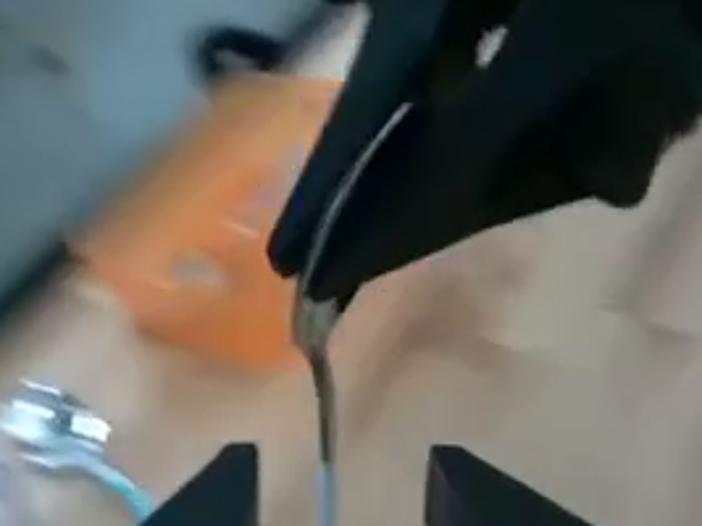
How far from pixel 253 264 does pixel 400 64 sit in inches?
14.39

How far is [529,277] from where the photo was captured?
49.4cm

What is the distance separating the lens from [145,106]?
2407 mm

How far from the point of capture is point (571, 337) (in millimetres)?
457

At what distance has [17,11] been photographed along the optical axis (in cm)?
299.7

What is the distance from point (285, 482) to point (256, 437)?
0.03 m

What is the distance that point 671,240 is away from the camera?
1.641ft

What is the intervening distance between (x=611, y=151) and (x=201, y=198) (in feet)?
1.38

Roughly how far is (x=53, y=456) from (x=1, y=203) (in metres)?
1.90

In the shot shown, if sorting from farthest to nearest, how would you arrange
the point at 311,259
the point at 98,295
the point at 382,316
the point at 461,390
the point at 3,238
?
the point at 3,238 > the point at 98,295 > the point at 382,316 > the point at 461,390 > the point at 311,259

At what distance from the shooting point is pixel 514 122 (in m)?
0.16

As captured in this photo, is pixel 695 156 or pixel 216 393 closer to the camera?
pixel 216 393

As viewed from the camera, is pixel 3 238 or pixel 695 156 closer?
pixel 695 156

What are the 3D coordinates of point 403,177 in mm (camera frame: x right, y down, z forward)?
(10, -16, 165)

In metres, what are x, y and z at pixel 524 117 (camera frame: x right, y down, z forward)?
(0.031, -0.026, 0.162)

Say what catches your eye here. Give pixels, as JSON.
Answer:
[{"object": "orange-handled spoon", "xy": [322, 474]}]

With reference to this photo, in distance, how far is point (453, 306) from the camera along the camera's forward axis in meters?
0.49

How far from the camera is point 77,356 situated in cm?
49.5
